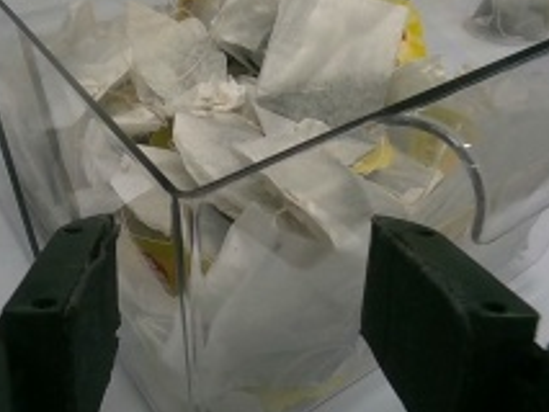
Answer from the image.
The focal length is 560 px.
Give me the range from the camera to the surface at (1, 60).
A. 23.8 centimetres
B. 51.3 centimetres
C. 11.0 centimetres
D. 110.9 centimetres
C. 11.0 centimetres
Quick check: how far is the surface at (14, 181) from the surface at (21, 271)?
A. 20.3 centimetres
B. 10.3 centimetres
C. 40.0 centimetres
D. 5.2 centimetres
D. 5.2 centimetres
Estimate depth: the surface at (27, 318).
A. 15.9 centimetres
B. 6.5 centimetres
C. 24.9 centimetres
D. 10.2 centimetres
B. 6.5 centimetres
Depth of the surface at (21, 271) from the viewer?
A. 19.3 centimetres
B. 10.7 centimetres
A. 19.3 centimetres
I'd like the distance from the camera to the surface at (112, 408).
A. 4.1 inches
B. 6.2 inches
B. 6.2 inches
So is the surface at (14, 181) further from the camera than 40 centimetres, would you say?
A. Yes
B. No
B. No
